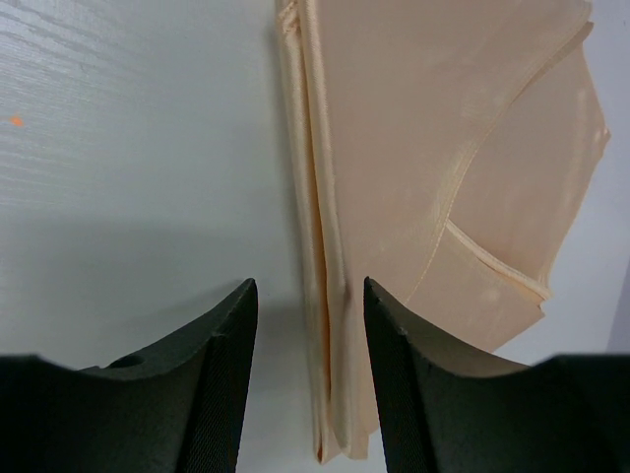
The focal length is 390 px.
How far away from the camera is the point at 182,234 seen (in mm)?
136

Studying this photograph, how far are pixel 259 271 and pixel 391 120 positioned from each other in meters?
0.10

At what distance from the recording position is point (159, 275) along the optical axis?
5.26 inches

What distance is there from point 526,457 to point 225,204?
4.75 inches

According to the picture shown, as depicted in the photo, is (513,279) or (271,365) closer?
(271,365)

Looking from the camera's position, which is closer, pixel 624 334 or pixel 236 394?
pixel 236 394

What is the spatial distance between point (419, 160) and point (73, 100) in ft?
0.51

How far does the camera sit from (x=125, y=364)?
76mm

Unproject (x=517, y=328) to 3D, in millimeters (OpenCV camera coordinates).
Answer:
(159, 71, 298)

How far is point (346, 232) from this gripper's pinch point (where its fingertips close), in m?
0.04

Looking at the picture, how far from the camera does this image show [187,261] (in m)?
0.14

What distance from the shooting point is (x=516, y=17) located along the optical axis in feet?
0.77

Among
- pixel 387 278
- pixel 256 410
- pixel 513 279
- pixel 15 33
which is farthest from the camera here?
pixel 513 279

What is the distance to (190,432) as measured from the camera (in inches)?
2.77

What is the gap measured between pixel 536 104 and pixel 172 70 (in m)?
0.25

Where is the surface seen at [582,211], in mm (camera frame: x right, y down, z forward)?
(251, -24, 355)

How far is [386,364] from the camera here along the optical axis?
0.349 feet

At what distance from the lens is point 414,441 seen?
78 millimetres

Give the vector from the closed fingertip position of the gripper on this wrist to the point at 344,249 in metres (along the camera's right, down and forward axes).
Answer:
(0.015, -0.015, 0.018)

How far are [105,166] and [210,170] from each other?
0.03 m

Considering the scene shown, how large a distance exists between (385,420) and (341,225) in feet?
0.28

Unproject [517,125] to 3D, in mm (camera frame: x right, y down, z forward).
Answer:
(138, -76, 258)

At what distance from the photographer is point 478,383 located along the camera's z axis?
0.159 ft

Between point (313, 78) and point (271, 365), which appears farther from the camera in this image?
point (271, 365)

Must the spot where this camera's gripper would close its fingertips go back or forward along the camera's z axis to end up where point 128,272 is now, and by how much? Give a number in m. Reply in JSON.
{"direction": "back", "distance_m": 0.022}

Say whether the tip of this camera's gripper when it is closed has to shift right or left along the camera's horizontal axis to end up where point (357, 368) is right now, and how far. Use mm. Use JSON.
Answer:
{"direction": "right", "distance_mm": 23}

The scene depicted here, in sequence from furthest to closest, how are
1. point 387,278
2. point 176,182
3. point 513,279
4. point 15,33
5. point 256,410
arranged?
point 513,279 → point 387,278 → point 256,410 → point 176,182 → point 15,33
